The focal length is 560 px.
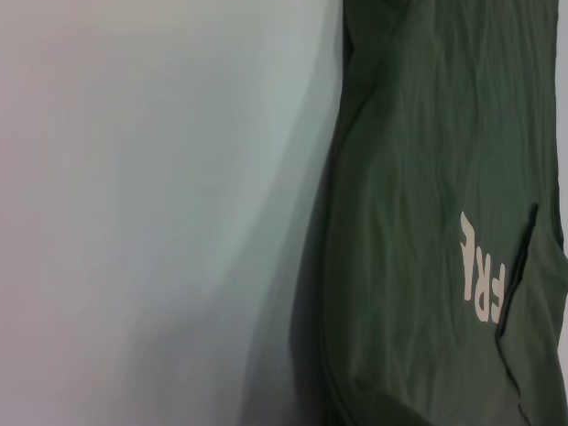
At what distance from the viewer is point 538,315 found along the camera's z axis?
0.474 metres

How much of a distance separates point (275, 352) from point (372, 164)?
86 millimetres

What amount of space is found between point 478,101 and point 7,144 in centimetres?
35.5

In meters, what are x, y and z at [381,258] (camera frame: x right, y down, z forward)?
(0.043, 0.020, 0.249)

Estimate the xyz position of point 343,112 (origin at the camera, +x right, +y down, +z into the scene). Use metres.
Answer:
(0.026, -0.044, 0.246)

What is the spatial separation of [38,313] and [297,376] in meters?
0.107

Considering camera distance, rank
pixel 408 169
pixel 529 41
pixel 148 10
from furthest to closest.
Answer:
pixel 529 41 > pixel 408 169 > pixel 148 10

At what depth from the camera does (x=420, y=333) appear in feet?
0.966

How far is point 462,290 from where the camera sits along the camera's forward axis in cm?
35.4

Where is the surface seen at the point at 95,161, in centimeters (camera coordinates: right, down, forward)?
(-4.8, -1.3, 14.1)

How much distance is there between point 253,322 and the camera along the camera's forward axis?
18.8 centimetres

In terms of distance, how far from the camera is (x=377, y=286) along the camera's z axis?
0.806 ft

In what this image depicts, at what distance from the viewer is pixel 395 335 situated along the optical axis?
0.268 metres

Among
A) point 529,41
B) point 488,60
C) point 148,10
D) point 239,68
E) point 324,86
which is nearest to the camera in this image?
point 148,10

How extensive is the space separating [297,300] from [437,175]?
15.7 centimetres

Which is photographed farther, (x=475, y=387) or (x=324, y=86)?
(x=475, y=387)

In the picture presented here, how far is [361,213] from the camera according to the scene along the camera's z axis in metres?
0.224

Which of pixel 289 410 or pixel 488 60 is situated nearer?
pixel 289 410

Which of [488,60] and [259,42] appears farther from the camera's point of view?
[488,60]

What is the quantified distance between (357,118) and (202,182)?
0.298 feet

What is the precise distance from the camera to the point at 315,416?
0.706ft

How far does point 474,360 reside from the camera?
0.367 meters
